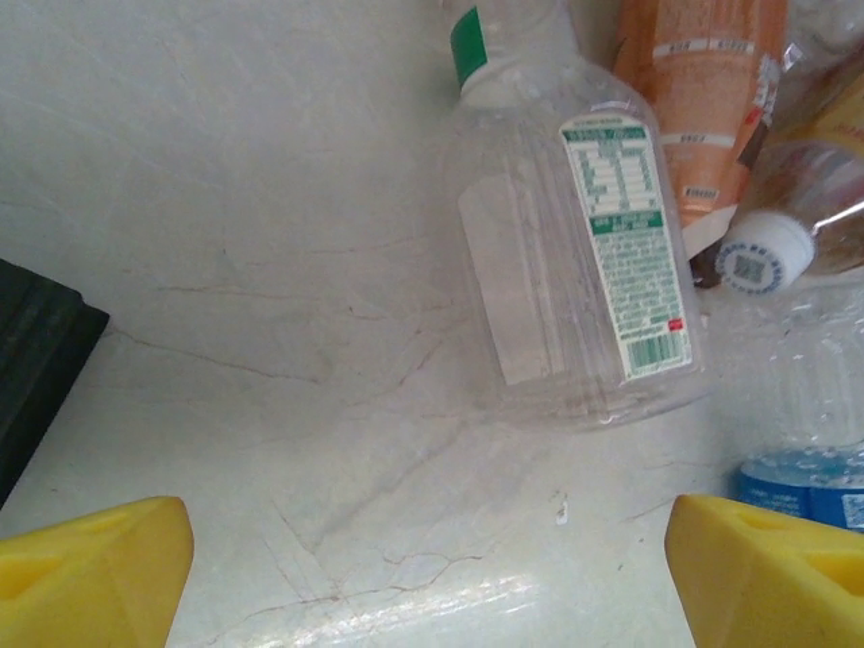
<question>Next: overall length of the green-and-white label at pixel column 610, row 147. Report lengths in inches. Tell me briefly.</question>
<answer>About 2.9 inches, I think.</answer>
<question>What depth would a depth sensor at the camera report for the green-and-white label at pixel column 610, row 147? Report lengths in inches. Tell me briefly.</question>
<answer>About 5.7 inches from the camera.</answer>
